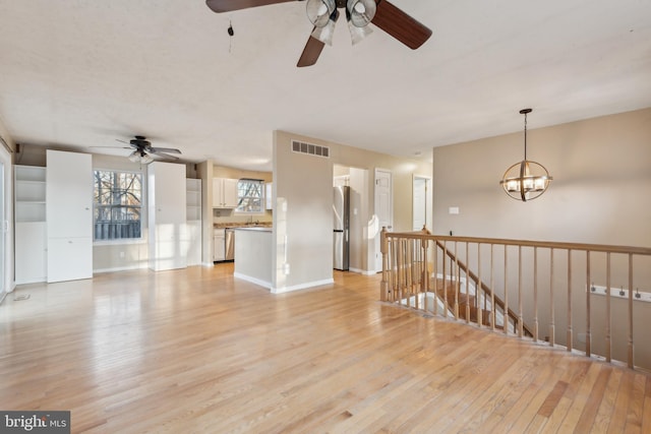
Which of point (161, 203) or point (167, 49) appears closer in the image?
point (167, 49)

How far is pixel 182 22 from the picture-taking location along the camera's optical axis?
2.01 metres

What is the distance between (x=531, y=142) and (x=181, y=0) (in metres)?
4.84

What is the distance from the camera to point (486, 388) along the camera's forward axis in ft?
6.91

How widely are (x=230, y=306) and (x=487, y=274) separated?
13.8ft

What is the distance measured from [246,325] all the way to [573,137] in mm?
5004

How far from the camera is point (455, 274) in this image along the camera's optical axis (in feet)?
17.1

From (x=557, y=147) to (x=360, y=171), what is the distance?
10.7ft

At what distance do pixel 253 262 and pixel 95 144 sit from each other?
3.77m

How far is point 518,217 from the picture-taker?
466 centimetres

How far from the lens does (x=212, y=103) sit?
3482mm

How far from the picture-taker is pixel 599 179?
3.90 meters

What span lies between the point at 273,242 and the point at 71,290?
11.2 ft

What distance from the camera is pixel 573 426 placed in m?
1.74

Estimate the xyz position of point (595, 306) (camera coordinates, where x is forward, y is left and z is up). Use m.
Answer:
(3.93, -3.62, -1.20)

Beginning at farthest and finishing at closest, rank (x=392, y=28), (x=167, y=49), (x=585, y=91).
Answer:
(x=585, y=91), (x=167, y=49), (x=392, y=28)

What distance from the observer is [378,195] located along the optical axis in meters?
6.22

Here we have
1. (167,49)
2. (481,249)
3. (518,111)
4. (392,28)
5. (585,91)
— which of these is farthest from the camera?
(481,249)

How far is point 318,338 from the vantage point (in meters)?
2.96

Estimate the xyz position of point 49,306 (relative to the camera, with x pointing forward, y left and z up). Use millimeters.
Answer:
(3979, 3746, -1214)

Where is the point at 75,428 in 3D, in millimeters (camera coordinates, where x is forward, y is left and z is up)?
(1701, 1449, -1227)

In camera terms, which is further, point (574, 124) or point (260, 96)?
point (574, 124)

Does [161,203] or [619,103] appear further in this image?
[161,203]
